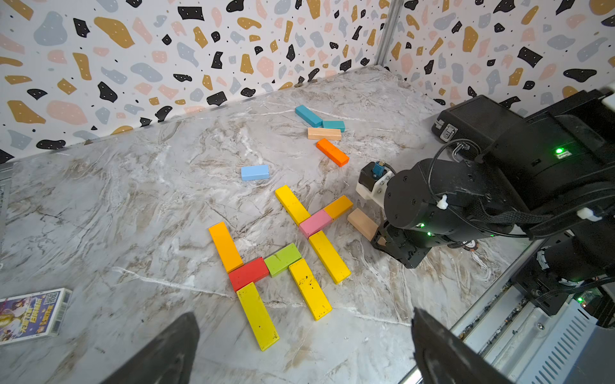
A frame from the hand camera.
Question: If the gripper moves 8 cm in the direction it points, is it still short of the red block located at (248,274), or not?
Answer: Yes

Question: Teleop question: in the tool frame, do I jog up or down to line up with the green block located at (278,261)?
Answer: down

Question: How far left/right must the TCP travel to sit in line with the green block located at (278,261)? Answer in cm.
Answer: 4.2 to the left

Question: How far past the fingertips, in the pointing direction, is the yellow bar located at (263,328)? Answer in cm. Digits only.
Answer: 13.8

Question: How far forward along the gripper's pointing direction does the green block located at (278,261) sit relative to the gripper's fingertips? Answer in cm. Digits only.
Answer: 22.1

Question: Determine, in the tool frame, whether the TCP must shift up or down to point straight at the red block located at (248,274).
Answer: down

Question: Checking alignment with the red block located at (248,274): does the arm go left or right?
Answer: left

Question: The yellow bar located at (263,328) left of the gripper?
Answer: Yes

